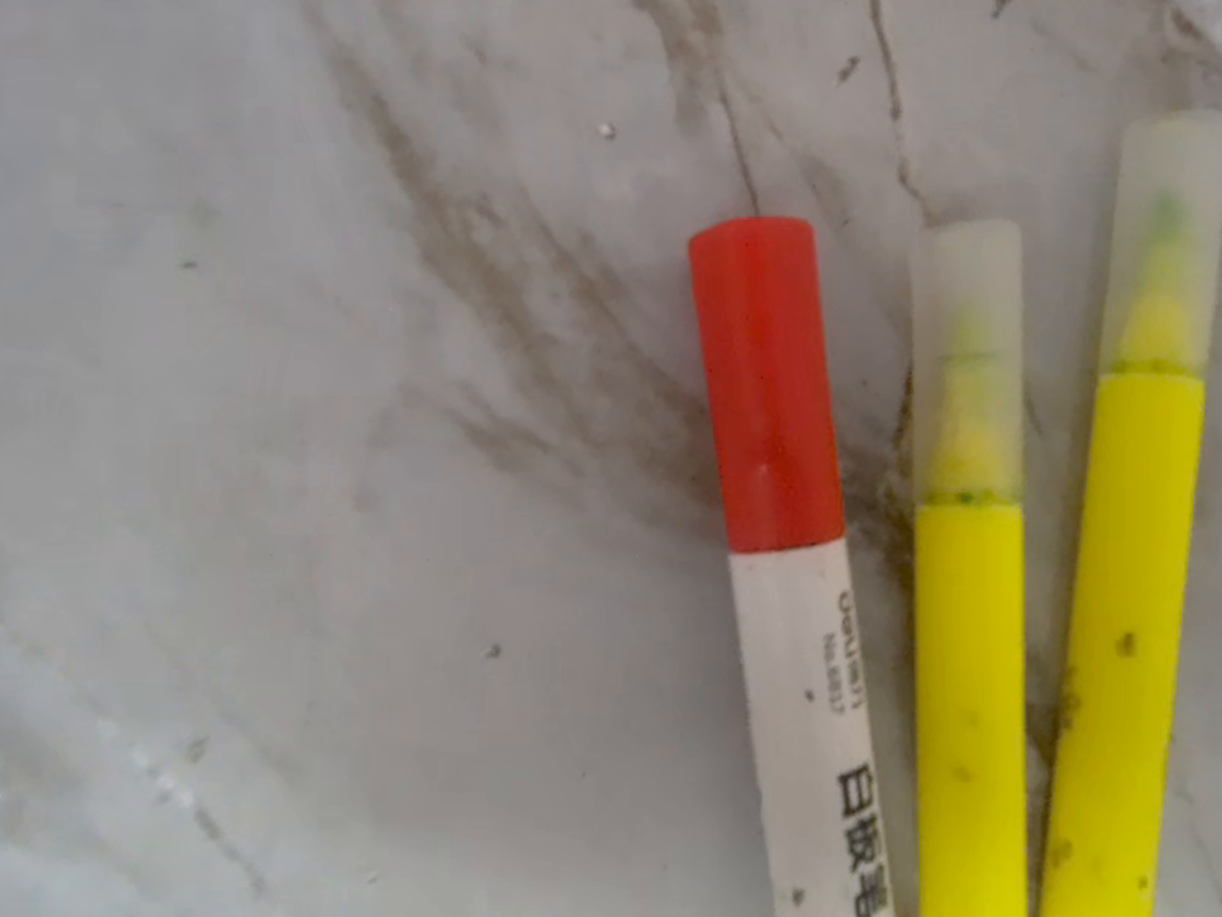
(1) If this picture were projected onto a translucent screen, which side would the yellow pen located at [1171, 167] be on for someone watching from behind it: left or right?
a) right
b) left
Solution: b
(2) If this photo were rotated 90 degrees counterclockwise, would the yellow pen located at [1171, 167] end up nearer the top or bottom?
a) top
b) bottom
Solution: a
